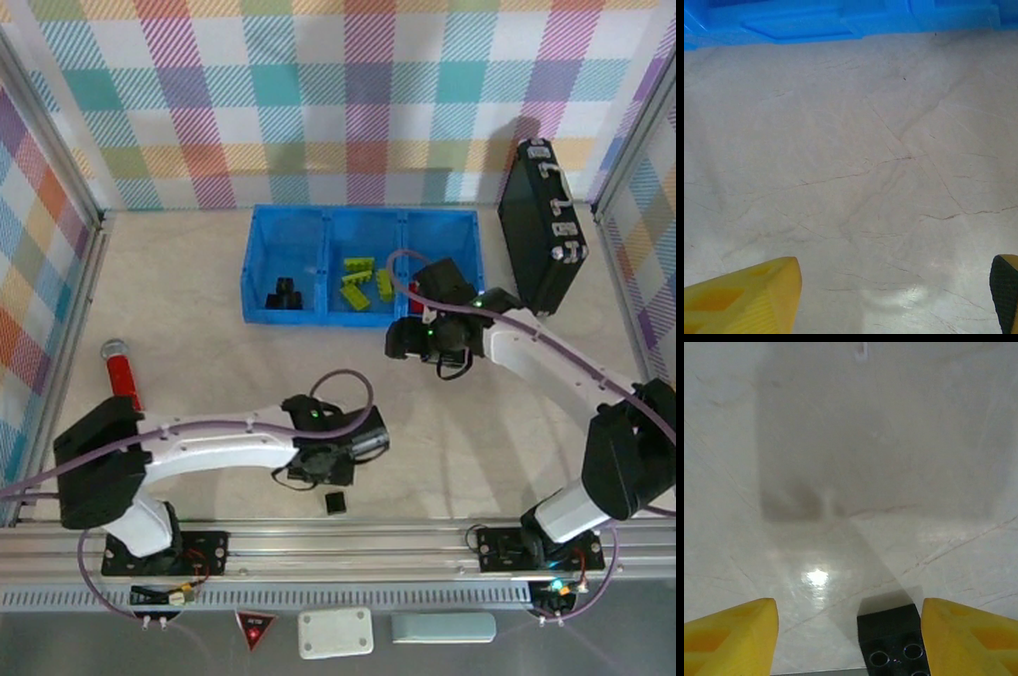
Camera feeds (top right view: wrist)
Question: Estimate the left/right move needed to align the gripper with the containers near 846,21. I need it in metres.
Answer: Roughly 0.027 metres left for the containers near 846,21.

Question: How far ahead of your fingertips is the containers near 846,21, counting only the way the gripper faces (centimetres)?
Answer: 10.6 centimetres ahead.

